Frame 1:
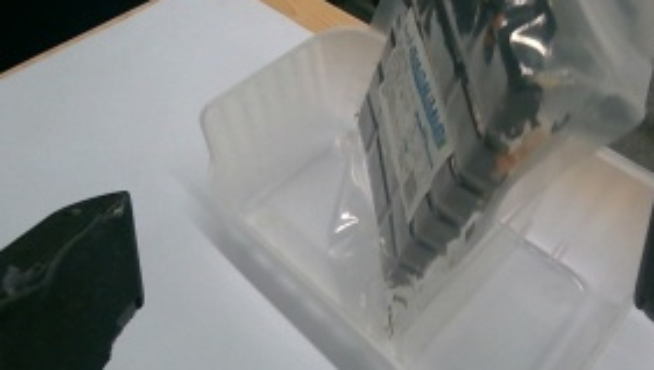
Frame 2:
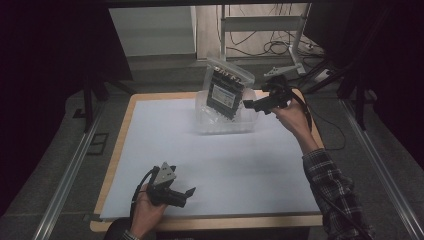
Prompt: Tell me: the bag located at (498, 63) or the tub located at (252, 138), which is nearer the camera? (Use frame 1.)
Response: The bag.

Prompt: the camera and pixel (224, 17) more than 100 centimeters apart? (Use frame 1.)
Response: Nope.

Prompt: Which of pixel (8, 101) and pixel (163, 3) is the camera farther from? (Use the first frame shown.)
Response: Pixel (163, 3).

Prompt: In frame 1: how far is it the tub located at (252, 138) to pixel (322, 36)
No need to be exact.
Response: 8 centimeters.

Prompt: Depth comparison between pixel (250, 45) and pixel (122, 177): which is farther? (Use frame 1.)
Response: Pixel (250, 45).

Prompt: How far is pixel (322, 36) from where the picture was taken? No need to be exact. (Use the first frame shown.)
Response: 33 centimeters.

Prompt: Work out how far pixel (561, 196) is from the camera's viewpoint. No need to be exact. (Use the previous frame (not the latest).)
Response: 29 centimeters.

